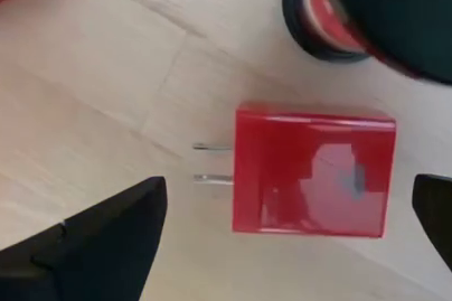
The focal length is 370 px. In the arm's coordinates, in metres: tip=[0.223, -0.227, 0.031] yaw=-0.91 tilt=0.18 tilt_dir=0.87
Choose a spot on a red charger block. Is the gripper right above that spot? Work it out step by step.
Red charger block: at (314, 170)
Where the gripper would land: (291, 174)
Error right in the image ≈ 0.008 m
Error up in the image ≈ 0.001 m
Image right, in the arm's axes = (cos(yaw), sin(yaw)) = (cos(-0.91), sin(-0.91)) = (0.614, -0.790)
Image up, in the arm's axes = (-sin(yaw), cos(yaw)) = (0.790, 0.614)
Move = error right × image right + error up × image up = 0.008 × (0.614, -0.790) + 0.001 × (0.790, 0.614) = (0.006, -0.006) m
Goal = tip + move = (0.223, -0.227) + (0.006, -0.006) = (0.229, -0.233) m
Length of the move = √(0.006² + (-0.006)²) = 0.008 m
Lined up (within 0.02 m)? 0.008 < 0.02, so yes
